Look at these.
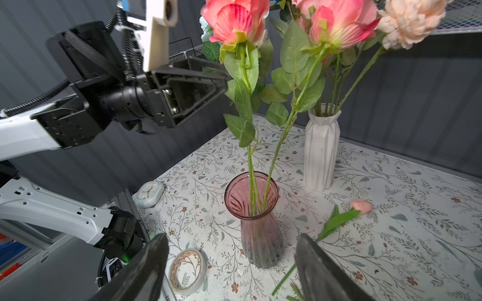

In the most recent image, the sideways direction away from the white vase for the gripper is left.
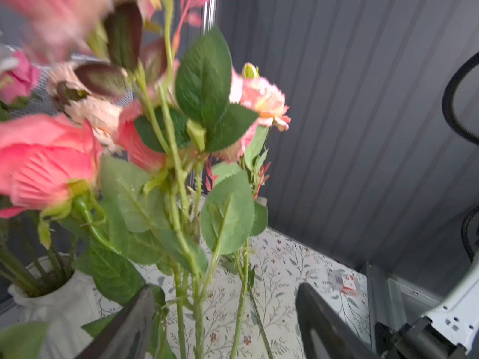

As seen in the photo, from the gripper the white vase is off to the left.
